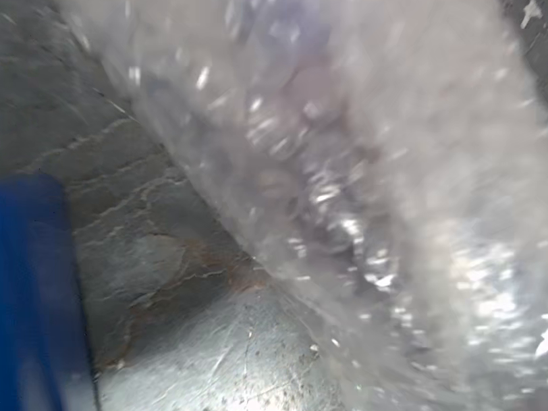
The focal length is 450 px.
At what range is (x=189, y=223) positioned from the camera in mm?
130

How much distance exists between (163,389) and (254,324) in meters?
0.032

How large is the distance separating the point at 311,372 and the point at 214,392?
0.032m

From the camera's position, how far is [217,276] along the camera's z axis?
0.134 metres

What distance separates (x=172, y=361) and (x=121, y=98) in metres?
0.070

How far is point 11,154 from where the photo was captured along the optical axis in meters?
0.114

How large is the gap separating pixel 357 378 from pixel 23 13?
0.456ft

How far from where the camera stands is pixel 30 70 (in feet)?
0.377

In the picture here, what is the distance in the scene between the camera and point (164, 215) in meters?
0.128

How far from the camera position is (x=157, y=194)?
0.127 metres

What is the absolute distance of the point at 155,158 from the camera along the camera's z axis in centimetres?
12.6

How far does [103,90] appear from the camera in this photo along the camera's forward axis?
121 mm

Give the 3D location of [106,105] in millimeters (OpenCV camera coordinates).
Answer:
(-45, -25, 121)

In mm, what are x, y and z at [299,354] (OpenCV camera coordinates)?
(8, 45, 144)

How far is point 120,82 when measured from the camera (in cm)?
12.2

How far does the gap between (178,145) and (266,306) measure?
5.3 centimetres

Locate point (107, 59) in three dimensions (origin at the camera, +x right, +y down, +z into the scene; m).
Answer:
(-0.044, -0.036, 0.121)
